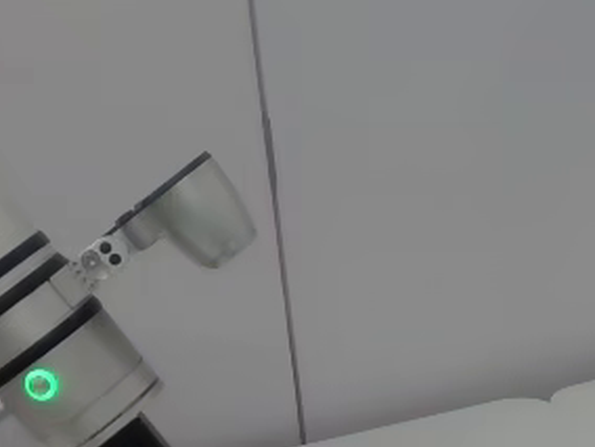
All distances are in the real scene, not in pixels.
<question>What's the as-the-crow-flies distance from the point at (587, 57) to the point at (221, 55)?</question>
<answer>25.5 cm</answer>
<question>What's the as-the-crow-flies distance from the point at (579, 250) to the point at (42, 114)?</question>
<answer>38.1 cm</answer>
<question>What's the as-the-crow-flies distance from the point at (394, 322) to the point at (401, 160)?</question>
<answer>11.3 cm</answer>
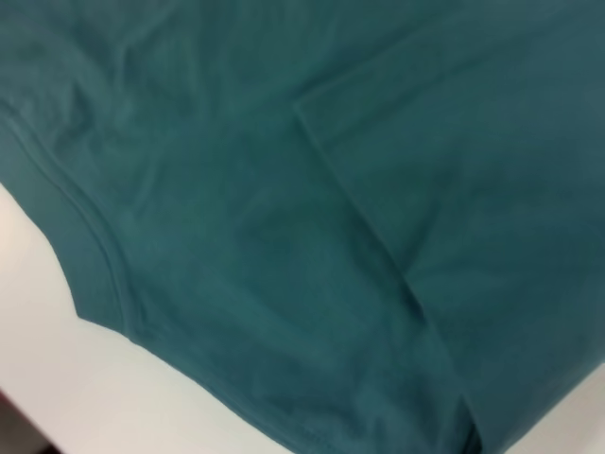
<question>What's the as-the-crow-flies distance from the point at (314, 57) to the point at (225, 176)?</question>
<answer>6.3 cm</answer>
<question>What's the as-the-crow-flies distance from the point at (139, 126) to the point at (42, 25)?</question>
<answer>6.8 cm</answer>
<question>What's the as-the-crow-flies distance from the point at (43, 281) to the point at (313, 392)?</question>
<answer>13.5 cm</answer>
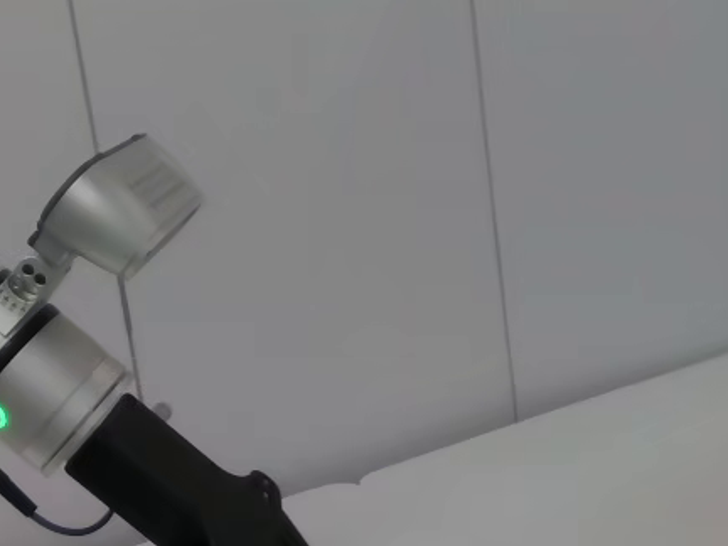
<question>What's the as-the-crow-flies distance from the point at (683, 42) to the point at (41, 187)?</question>
<answer>66.1 cm</answer>
<question>What's the as-the-crow-flies distance from the point at (373, 81) to the point at (661, 83)?</question>
<answer>32.9 cm</answer>
<question>What's the as-the-crow-flies distance from the point at (128, 307) to the point at (474, 519)?</question>
<answer>32.6 cm</answer>
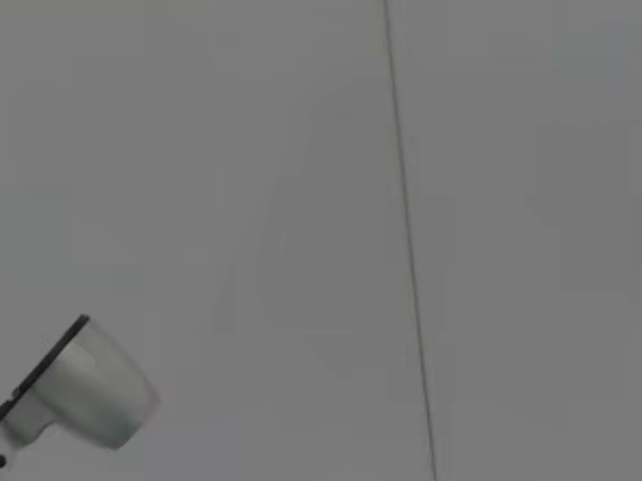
<question>What's the as-the-crow-flies distance from the point at (567, 243) to the point at (235, 315)?</question>
<answer>30.3 cm</answer>
<question>What's the as-the-crow-flies distance from the point at (239, 254) to the point at (311, 267)?</question>
<answer>5.9 cm</answer>
<question>What's the as-the-crow-flies distance from the point at (582, 369) to the point at (491, 98)?</question>
<answer>23.1 cm</answer>
